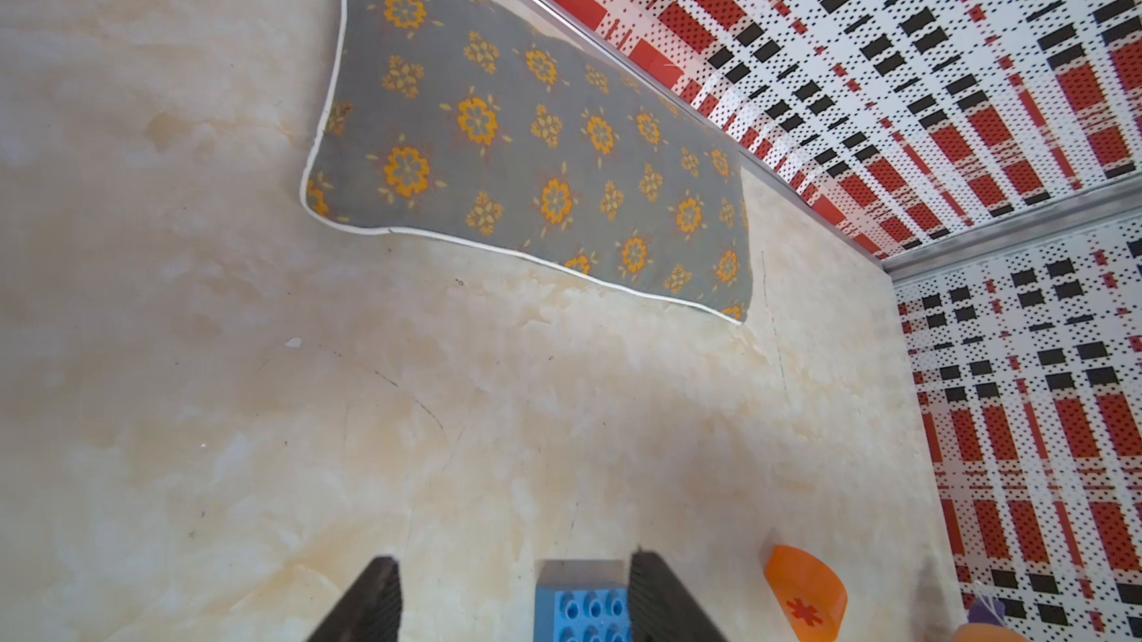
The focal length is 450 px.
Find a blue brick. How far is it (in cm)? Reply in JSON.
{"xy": [583, 613], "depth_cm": 24.4}
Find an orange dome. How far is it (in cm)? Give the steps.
Pixel: (806, 596)
Edge pixels: (780, 605), (836, 574)
Apparent span = √((836 − 780)² + (605 − 574)²) = 64 px
Actual span ≈ 4.9 cm
Depth = focal length × actual span / apparent span = 450 × 4.9 / 64 = 34.5 cm
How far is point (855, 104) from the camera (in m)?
0.520
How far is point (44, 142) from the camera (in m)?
0.186
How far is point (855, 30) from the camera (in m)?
0.446
